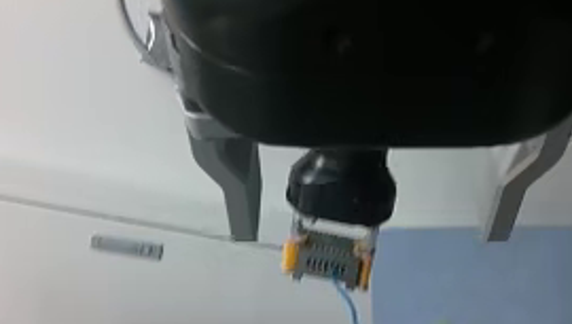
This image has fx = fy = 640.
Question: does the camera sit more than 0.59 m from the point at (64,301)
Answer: yes

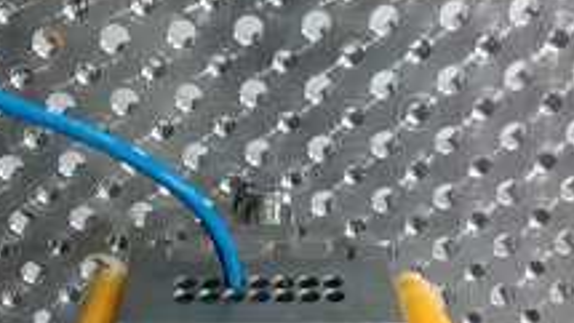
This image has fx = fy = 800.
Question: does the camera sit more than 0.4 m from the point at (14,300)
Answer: no

